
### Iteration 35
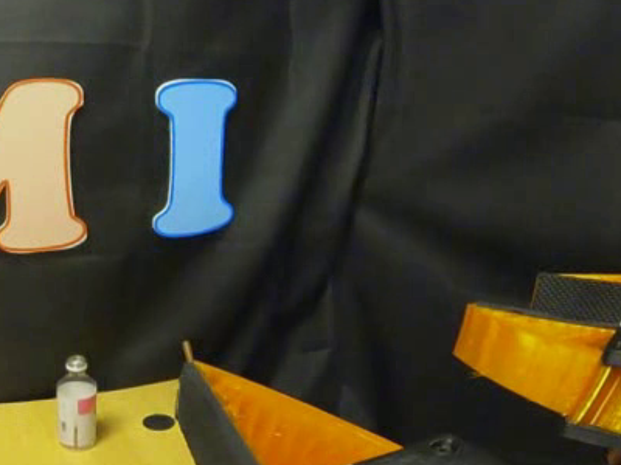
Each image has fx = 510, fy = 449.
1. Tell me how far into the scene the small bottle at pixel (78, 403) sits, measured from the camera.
59.3 centimeters.
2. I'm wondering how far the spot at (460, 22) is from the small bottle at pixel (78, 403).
86.7 centimeters.
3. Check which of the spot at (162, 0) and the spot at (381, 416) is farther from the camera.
The spot at (381, 416).
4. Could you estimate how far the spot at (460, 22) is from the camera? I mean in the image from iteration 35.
75.0 centimeters.
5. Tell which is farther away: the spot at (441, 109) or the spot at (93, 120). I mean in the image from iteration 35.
The spot at (441, 109).

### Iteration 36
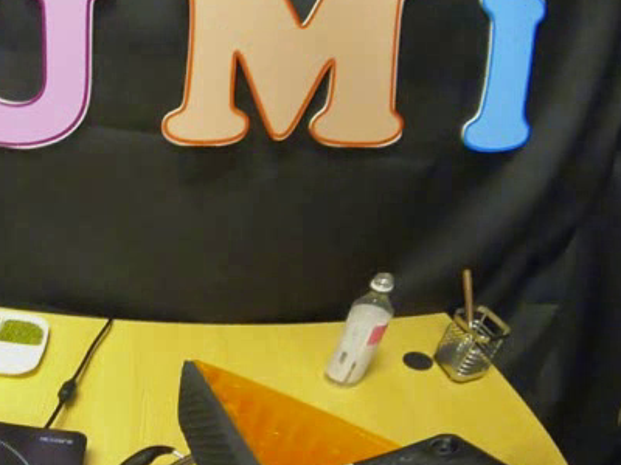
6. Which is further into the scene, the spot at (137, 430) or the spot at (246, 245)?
The spot at (246, 245).
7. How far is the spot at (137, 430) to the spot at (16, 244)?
36.4 centimeters.

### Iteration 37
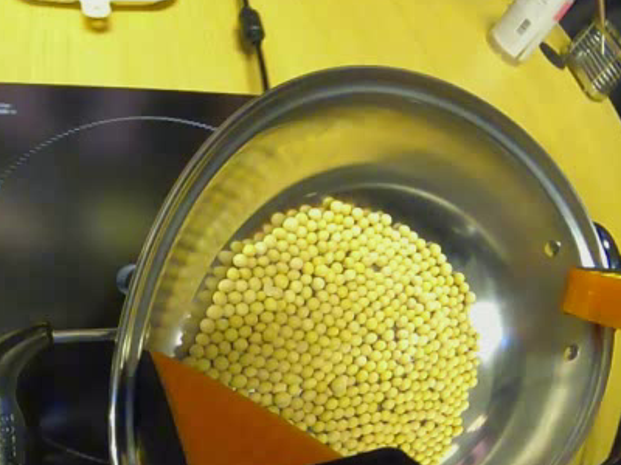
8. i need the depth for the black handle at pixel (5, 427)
10.1 centimeters.
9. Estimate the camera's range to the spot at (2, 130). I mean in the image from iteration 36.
55.0 centimeters.
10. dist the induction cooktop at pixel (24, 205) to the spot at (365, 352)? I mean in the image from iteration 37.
18.1 centimeters.
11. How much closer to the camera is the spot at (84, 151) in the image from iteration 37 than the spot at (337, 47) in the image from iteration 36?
39.2 centimeters.
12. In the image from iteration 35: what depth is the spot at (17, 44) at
56.2 centimeters.
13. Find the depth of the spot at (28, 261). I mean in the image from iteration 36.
64.7 centimeters.
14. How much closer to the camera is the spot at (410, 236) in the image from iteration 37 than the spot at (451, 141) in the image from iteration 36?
47.0 centimeters.
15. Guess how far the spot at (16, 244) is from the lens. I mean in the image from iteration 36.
63.1 centimeters.
